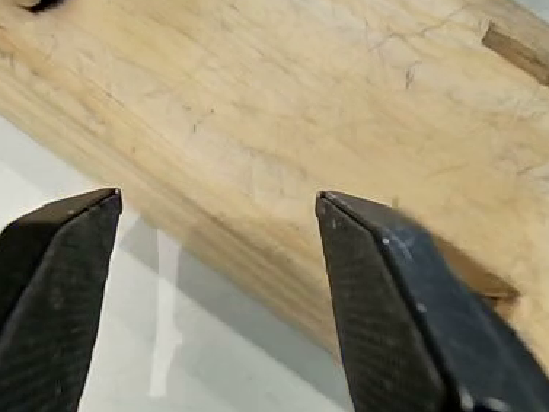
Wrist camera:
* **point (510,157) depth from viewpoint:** 144 millimeters
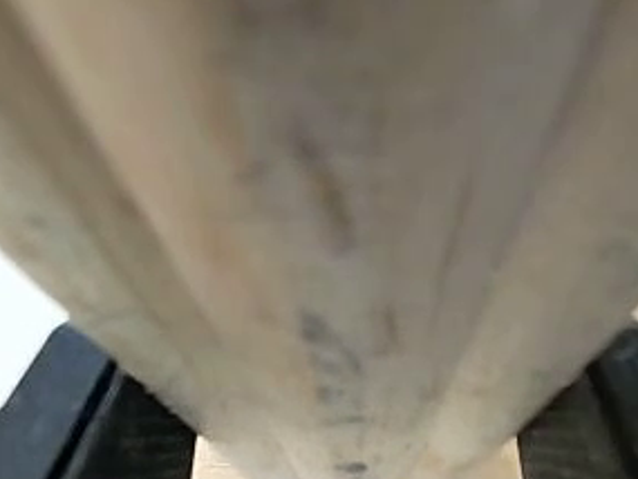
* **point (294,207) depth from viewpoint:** 47 millimeters
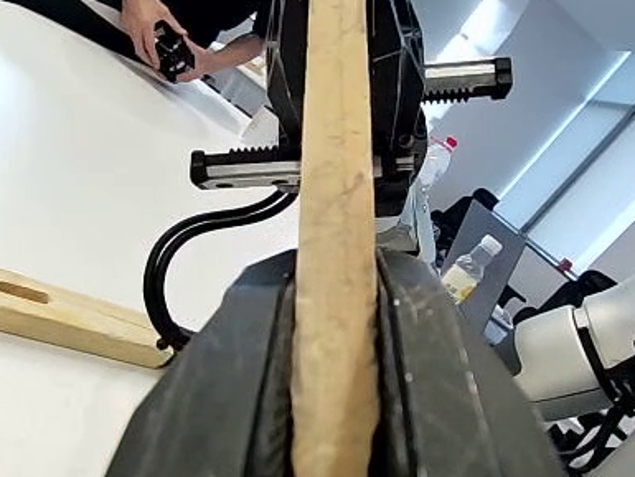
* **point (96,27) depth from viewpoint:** 1045 millimeters
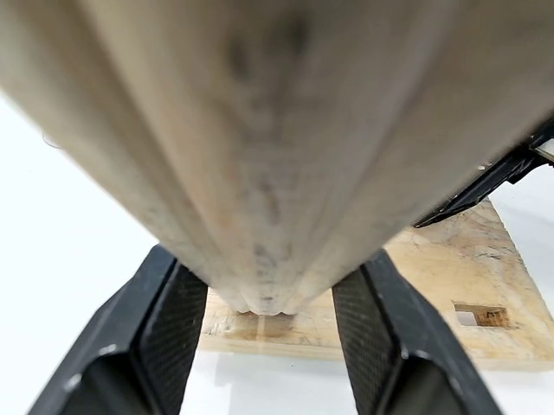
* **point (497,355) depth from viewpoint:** 128 millimeters
